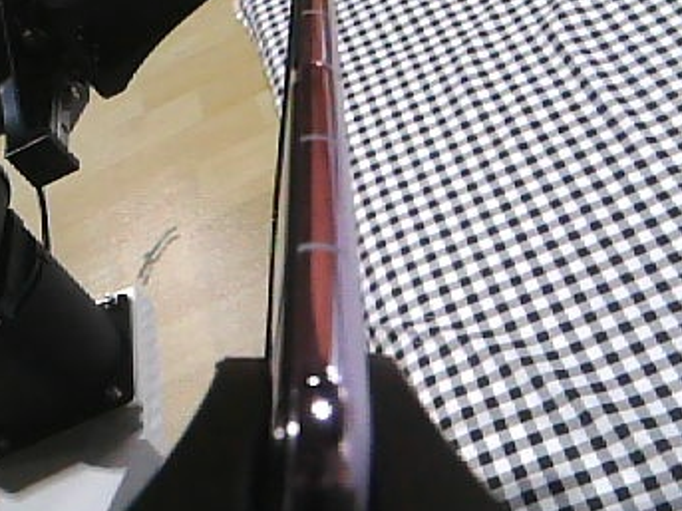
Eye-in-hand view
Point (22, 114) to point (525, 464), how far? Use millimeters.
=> 491 mm
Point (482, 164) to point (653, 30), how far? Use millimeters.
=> 221 mm
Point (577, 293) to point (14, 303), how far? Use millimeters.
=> 482 mm
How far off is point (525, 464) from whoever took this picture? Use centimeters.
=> 74.0 cm
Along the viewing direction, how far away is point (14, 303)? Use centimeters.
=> 47.2 cm
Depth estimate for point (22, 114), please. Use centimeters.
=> 37.8 cm
